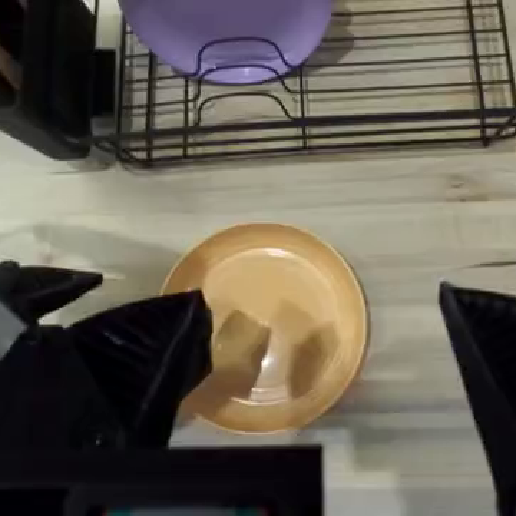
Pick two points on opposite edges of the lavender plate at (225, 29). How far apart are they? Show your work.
Actual span ≈ 15.5 cm
Opposite edges: (142, 43), (318, 43)
Apparent span = 318 − 142 = 176 px
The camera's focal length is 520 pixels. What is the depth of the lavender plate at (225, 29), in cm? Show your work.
Depth = focal length × actual span / apparent span = 520 × 15.5 / 176 = 45.8 cm
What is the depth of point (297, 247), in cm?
46.0
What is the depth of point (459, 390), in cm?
43.6
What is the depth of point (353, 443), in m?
0.431
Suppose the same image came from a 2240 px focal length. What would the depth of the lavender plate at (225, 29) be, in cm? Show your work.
Depth = focal length × actual span / apparent span = 2240 × 15.5 / 176 = 197.3 cm
